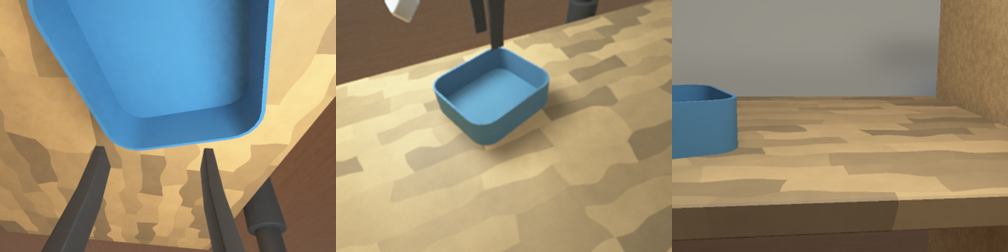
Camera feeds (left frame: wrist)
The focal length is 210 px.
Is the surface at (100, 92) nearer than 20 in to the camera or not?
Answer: yes
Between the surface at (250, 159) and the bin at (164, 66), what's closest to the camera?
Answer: the bin at (164, 66)
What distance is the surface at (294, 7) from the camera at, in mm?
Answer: 198 mm
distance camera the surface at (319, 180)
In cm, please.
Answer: 162.9 cm
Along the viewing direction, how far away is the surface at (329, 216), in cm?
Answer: 203.9 cm
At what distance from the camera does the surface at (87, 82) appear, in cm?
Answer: 21.5 cm
